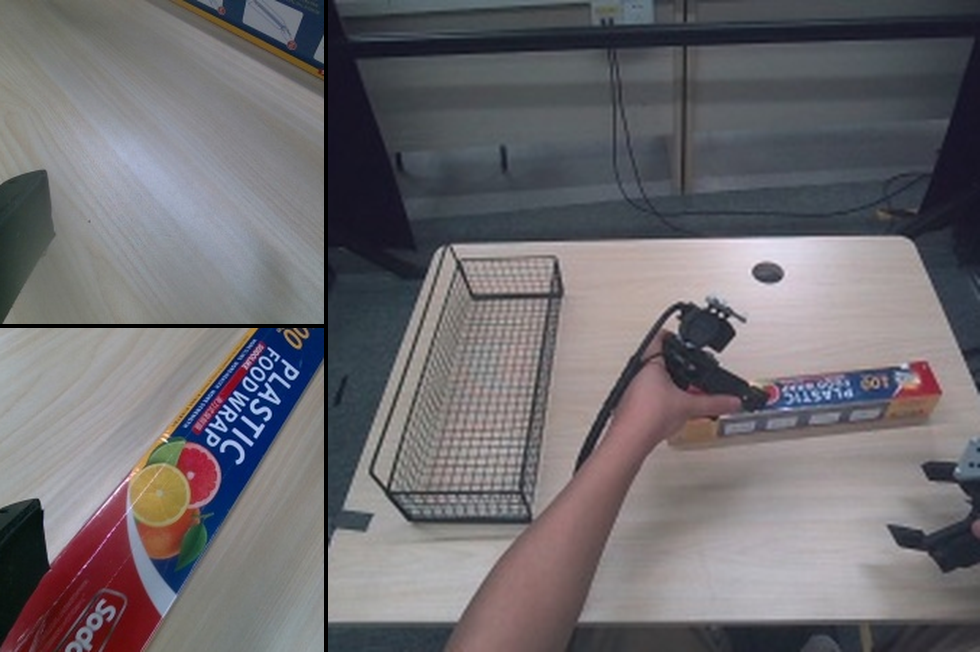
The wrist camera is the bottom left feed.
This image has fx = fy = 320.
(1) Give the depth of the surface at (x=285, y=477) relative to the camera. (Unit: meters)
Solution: Around 0.226 meters
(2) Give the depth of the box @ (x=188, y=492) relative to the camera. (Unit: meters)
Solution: Around 0.147 meters
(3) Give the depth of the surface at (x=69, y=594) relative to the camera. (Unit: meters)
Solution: Around 0.124 meters
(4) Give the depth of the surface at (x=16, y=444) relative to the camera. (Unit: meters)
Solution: Around 0.197 meters
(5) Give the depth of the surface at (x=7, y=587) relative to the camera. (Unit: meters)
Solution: Around 0.072 meters
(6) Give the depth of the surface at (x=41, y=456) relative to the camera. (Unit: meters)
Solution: Around 0.198 meters
